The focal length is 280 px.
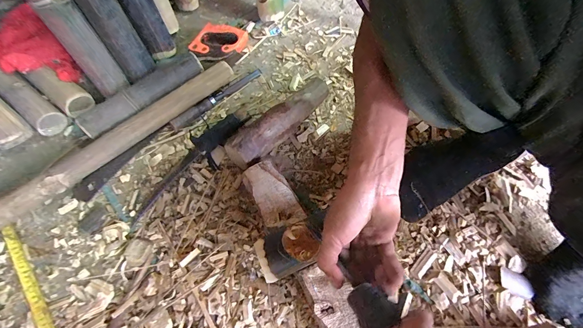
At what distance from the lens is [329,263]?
0.31m

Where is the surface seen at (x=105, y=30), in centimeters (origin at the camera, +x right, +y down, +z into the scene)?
(-35.7, -25.6, 52.8)

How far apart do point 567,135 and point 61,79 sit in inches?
31.83

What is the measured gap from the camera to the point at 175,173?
1.741 feet

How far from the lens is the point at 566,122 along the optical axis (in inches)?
11.18

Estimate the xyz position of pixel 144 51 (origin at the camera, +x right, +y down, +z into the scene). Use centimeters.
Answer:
(-30.5, -23.3, 57.1)

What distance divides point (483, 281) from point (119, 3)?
2.715 feet

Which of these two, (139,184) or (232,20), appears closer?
(139,184)

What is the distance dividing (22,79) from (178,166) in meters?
0.37

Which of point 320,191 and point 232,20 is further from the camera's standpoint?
point 232,20

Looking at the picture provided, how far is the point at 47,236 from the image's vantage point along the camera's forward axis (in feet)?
1.60

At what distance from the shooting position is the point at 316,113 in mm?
612

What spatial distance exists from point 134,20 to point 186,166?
0.32 meters

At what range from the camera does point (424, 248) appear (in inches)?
19.29

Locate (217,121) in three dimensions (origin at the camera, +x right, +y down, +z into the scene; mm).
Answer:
(-160, -92, 599)

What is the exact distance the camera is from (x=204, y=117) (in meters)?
0.60

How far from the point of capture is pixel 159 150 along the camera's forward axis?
565mm

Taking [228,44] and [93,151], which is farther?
[228,44]

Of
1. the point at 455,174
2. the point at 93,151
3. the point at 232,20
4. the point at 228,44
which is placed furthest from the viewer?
the point at 232,20

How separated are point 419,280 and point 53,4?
78.1 cm

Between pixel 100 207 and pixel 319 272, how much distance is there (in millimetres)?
415

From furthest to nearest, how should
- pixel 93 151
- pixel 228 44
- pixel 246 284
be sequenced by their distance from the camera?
pixel 228 44 → pixel 93 151 → pixel 246 284

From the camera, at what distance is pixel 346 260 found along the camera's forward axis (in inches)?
13.63
